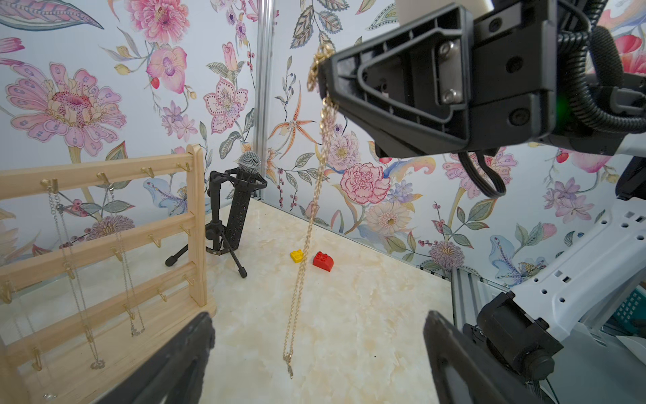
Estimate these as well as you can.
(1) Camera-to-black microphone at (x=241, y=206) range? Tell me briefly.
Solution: Roughly 21.3 in from the viewpoint.
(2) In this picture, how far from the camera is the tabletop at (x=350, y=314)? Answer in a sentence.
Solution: I'd estimate 18.3 in.
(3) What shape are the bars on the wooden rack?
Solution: They're long, straight bars with flat rectangular sides.
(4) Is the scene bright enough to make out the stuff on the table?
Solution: Yes, it's evenly and brightly lit, so the items on the table are easy to see.
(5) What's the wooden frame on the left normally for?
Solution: It's a rack for hanging and displaying jewelry like necklaces.
